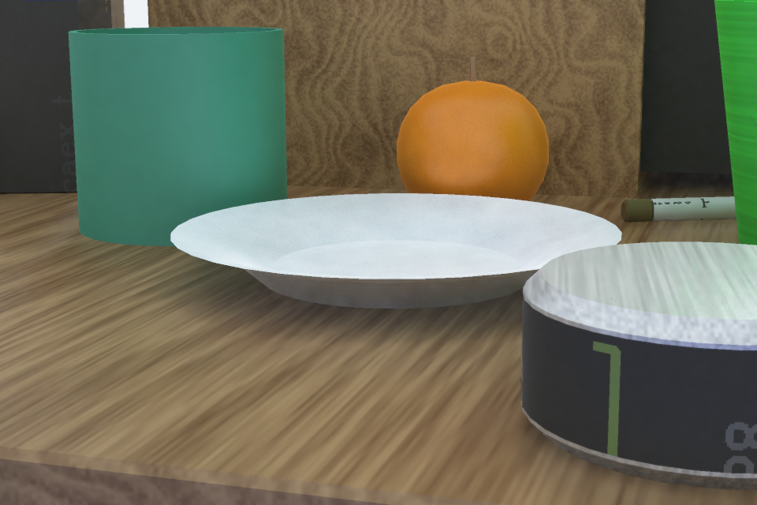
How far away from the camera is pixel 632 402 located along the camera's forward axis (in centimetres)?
25.5

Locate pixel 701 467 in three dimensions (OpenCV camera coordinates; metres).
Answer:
(0.064, 0.042, 0.252)

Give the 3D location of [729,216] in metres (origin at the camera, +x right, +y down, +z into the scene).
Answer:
(0.149, -0.015, 0.543)

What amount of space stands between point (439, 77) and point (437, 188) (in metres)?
0.11

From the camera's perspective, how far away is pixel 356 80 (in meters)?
0.63

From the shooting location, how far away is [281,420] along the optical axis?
297 mm

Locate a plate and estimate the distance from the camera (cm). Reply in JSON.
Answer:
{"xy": [393, 246], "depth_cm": 47.4}

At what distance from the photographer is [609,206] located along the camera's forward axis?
0.58 meters

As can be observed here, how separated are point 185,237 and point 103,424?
0.14 meters

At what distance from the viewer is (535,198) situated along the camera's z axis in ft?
1.98

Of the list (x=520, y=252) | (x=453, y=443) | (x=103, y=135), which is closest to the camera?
(x=453, y=443)

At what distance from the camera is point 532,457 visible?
273 millimetres

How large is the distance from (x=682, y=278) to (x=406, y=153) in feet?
0.83

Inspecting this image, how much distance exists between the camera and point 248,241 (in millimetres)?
455

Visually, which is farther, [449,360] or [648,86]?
[648,86]

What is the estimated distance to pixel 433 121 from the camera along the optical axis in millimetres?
516

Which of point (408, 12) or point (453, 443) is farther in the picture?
point (408, 12)

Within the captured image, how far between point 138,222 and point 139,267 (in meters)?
0.04
